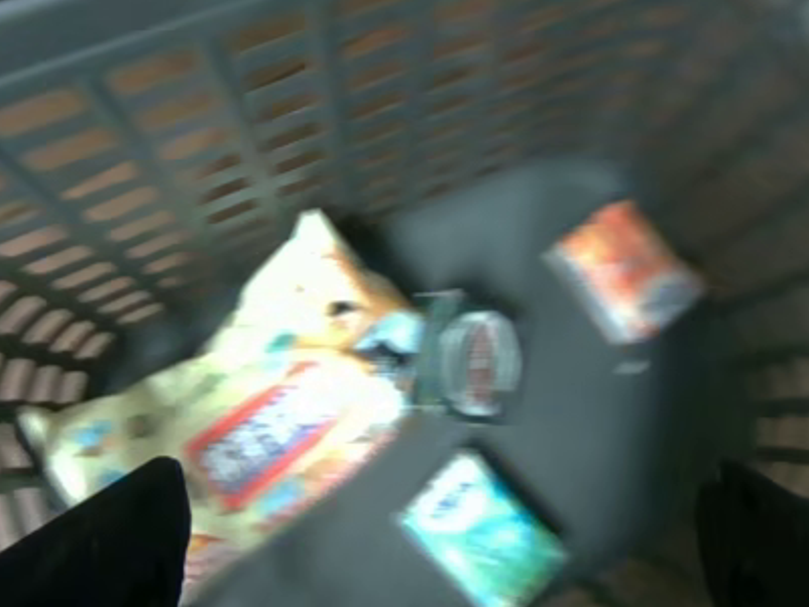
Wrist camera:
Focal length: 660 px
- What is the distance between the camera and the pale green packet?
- ~0.337 m
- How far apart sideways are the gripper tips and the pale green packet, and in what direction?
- Right by 0.032 m
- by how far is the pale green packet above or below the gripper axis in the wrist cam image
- Down by 0.210 m
